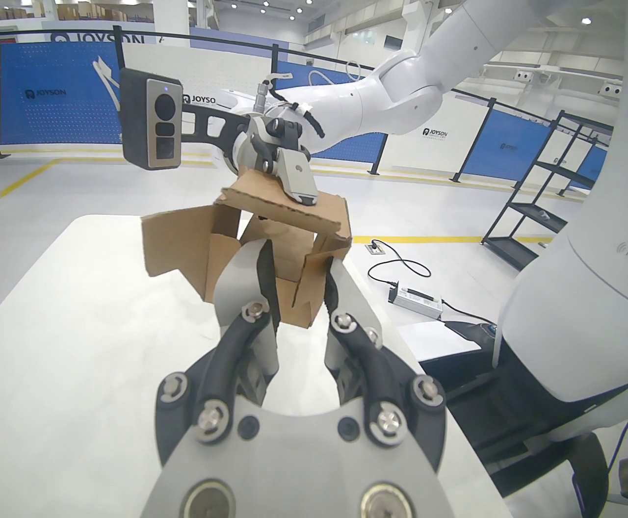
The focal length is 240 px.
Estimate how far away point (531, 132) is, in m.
3.06
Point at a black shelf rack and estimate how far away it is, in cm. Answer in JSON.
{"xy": [534, 211], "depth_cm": 172.3}
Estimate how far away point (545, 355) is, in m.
0.31
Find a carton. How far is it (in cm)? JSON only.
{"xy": [175, 239], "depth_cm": 11.9}
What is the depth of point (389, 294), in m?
1.35
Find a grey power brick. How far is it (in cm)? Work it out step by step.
Pixel: (413, 298)
Edge pixels: (389, 290), (442, 310)
Span in pixels = sqrt((442 - 389)**2 + (310 - 290)**2) = 57 px
Actual span ~ 29.0 cm
Distance = focal length * actual span / span in pixels = 240 * 29.0 / 57 = 122.1 cm
